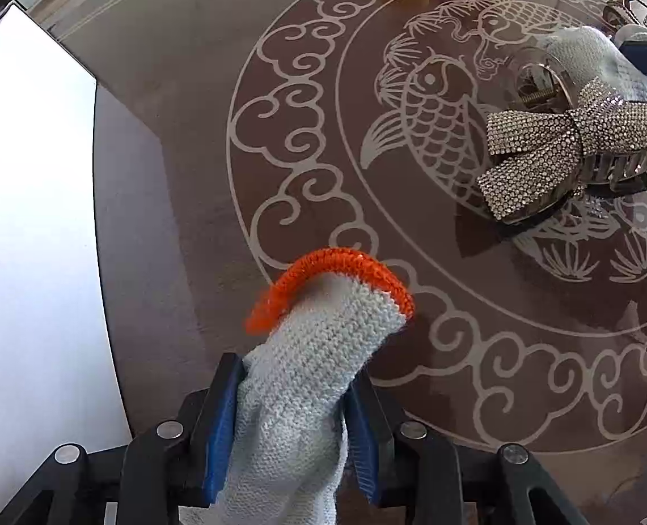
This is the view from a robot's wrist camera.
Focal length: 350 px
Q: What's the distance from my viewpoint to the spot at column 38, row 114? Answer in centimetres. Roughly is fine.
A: Its depth is about 13 cm.
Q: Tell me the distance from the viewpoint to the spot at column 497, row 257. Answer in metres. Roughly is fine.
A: Somewhere near 0.13 m.
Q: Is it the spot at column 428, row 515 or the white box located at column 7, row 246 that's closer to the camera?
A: I'd say the spot at column 428, row 515.
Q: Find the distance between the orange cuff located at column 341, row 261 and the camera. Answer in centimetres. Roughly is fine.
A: The camera is 9 cm from the orange cuff located at column 341, row 261.
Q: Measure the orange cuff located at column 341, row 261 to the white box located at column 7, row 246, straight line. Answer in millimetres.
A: ~128 mm
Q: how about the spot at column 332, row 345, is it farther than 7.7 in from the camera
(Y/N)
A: N
